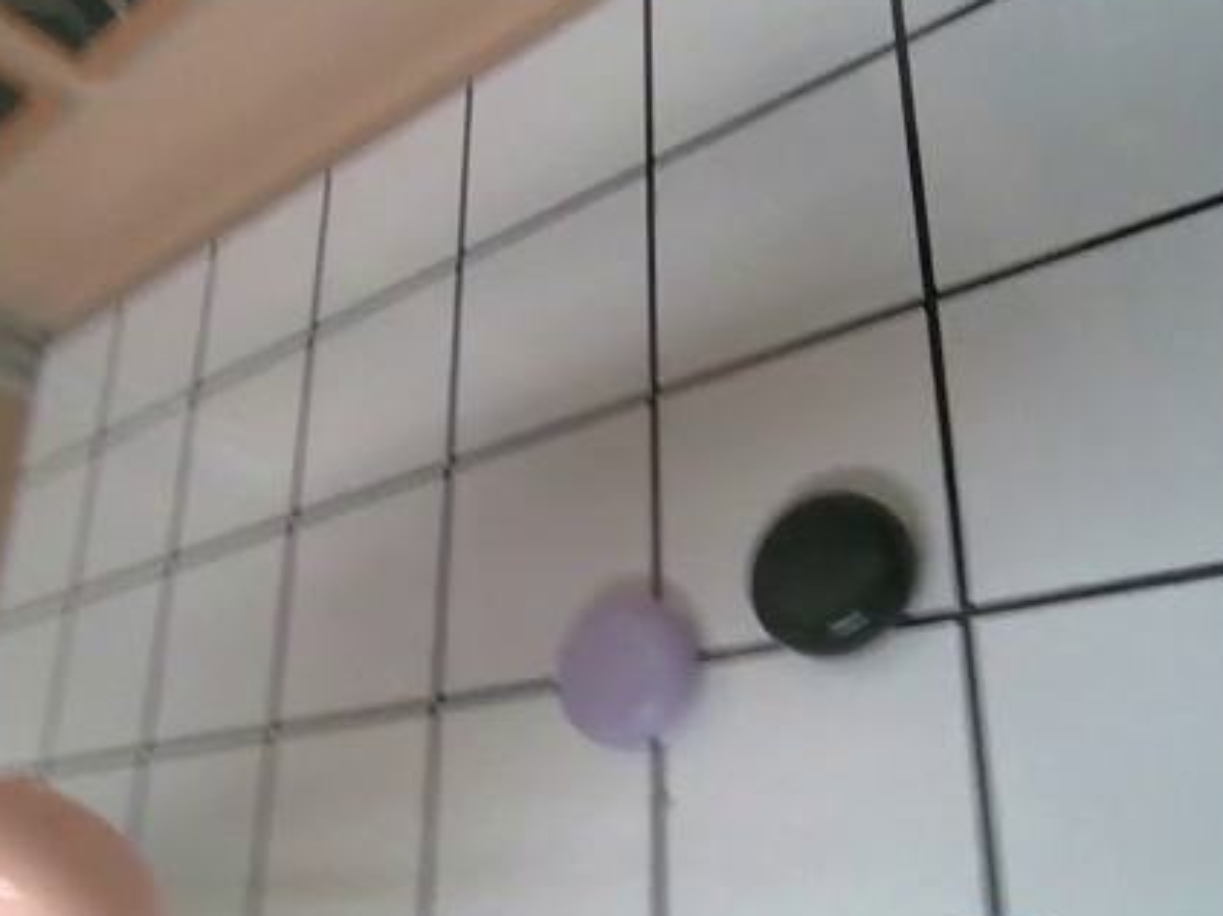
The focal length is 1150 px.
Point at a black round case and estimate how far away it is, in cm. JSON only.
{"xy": [833, 572], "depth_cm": 32.1}
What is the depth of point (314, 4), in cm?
54.6
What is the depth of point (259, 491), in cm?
56.3
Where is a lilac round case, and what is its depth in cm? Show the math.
Location: (630, 665)
Edges: (594, 740), (661, 605)
Size in the image = √((661 − 594)² + (740 − 605)²) = 151 px
Real size ≈ 4.8 cm
Distance from the camera = focal length × real size / size in the image = 1150 × 4.8 / 151 = 36.6 cm
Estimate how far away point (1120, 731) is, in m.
0.278
